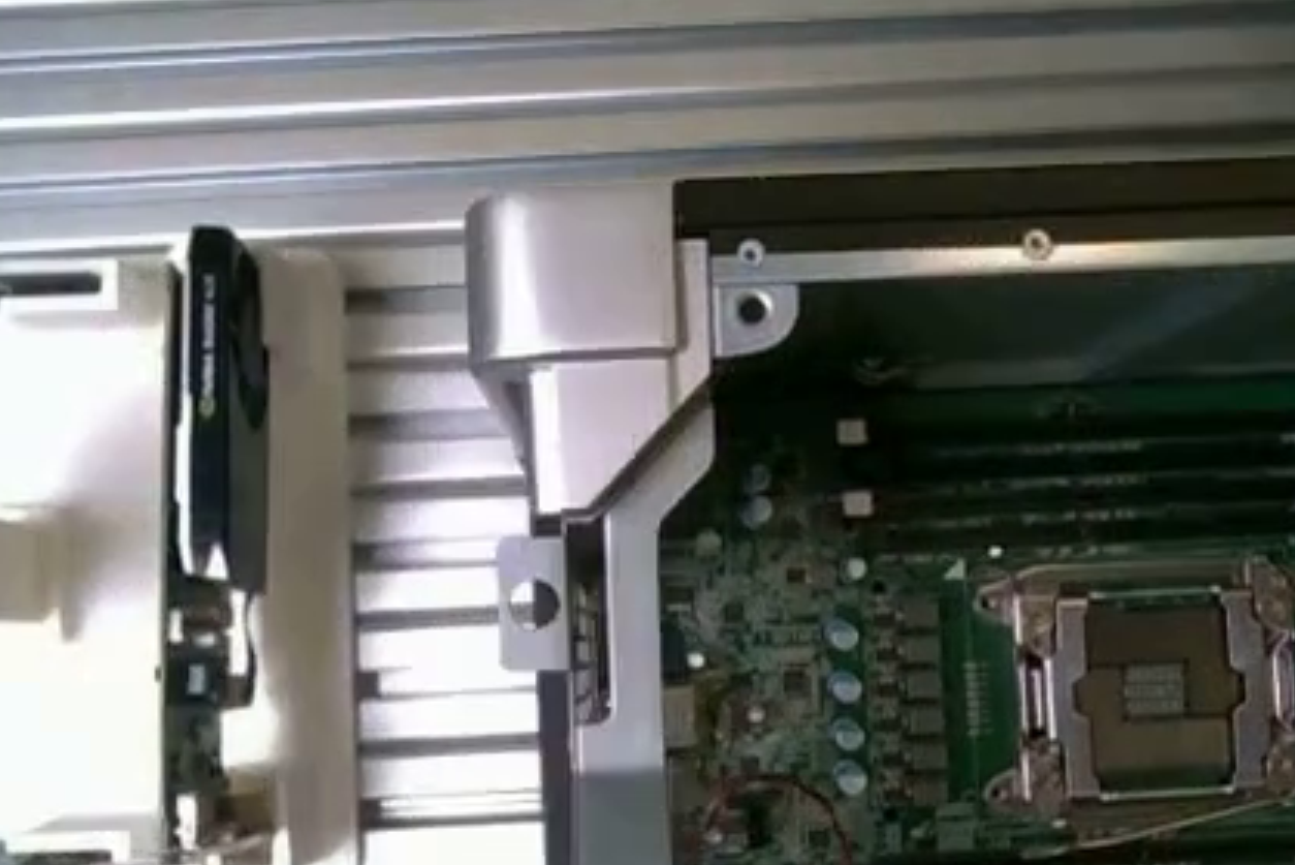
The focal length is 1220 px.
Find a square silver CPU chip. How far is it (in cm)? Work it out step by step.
Position in the image: (1154, 668)
Endpoints: (1143, 561), (1154, 812)
Apparent size = √((1154 - 1143)² + (812 - 561)²) = 251 px
Actual size ≈ 7.4 cm
Depth = focal length × actual size / apparent size = 1220 × 7.4 / 251 = 36.0 cm
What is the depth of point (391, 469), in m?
0.382
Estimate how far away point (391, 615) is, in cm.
38.1
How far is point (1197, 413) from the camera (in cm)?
36.2
